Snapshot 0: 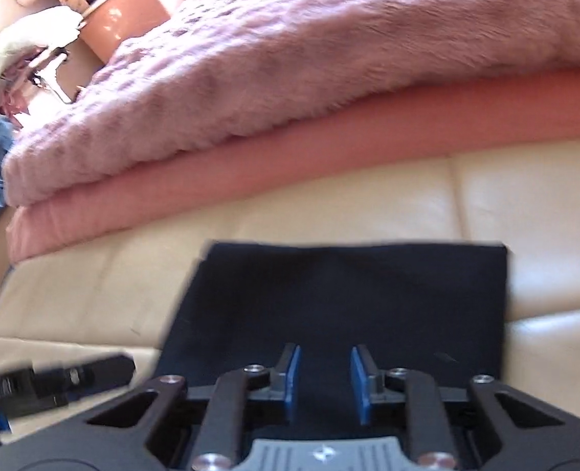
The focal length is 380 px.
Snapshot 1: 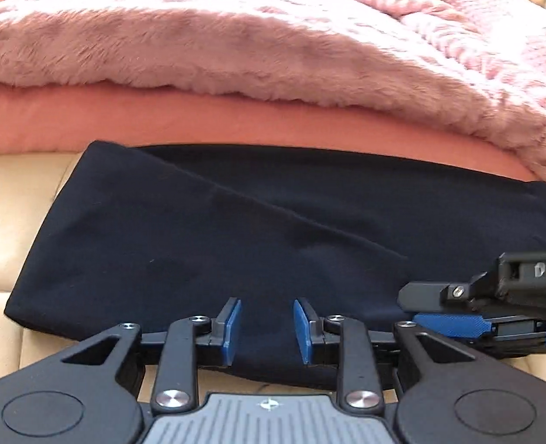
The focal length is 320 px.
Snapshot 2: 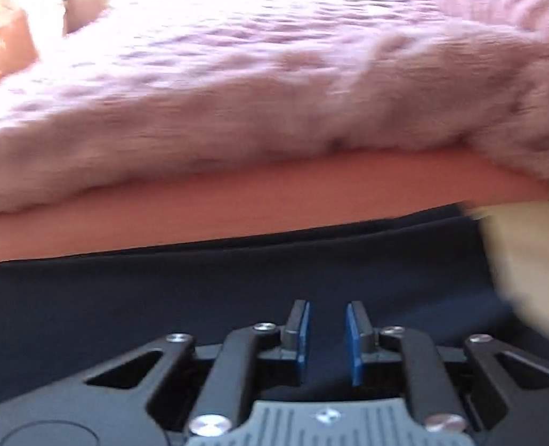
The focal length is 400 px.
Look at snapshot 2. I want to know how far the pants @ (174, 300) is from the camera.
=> Roughly 27.2 cm.
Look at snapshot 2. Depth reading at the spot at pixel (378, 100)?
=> Roughly 33.6 cm.
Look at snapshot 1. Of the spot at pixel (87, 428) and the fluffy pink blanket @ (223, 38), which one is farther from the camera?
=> The fluffy pink blanket @ (223, 38).
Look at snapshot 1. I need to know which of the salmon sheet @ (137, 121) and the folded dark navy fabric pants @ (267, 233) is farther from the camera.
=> The salmon sheet.
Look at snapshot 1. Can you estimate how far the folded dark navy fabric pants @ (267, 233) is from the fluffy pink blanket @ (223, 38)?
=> Roughly 22.6 cm.
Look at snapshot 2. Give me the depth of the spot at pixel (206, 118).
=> Roughly 36.0 cm.
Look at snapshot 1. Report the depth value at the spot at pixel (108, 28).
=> Roughly 26.2 cm.
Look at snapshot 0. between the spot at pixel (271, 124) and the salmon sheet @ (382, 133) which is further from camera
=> The spot at pixel (271, 124).
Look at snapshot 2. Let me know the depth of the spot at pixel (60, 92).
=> Roughly 43.1 cm.
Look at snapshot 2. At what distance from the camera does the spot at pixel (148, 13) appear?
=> Roughly 134.3 cm.
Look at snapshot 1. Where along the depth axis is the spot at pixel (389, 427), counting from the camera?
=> Roughly 5.1 cm.
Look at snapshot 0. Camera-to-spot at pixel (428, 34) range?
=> Roughly 29.2 cm.
